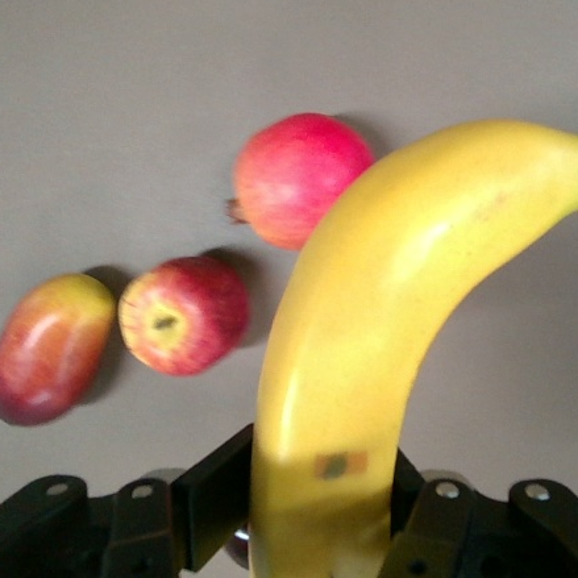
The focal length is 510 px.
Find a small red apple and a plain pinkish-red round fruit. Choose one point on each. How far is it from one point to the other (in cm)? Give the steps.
Small red apple: at (183, 315), depth ≈ 28.3 cm
Plain pinkish-red round fruit: at (300, 177), depth ≈ 24.9 cm
Offset across the image ≈ 9.8 cm
Depth offset = 28.3 - 24.9 = 3.4 cm
Total distance = √(offset across the image² + depth offset²) = √(9.8² + 3.4²) = 10.4 cm
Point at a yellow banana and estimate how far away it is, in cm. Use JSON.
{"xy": [419, 287], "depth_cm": 10.6}
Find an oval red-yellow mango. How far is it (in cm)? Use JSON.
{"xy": [48, 345], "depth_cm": 32.1}
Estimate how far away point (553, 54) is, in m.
0.282
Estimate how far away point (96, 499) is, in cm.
10.9
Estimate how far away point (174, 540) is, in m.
0.090
